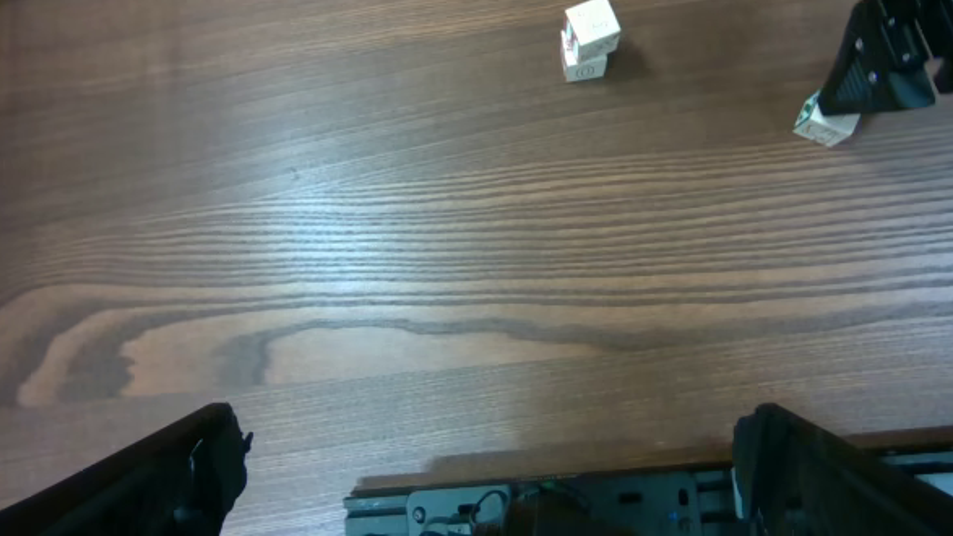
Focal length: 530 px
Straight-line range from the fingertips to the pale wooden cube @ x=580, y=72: 14 in.
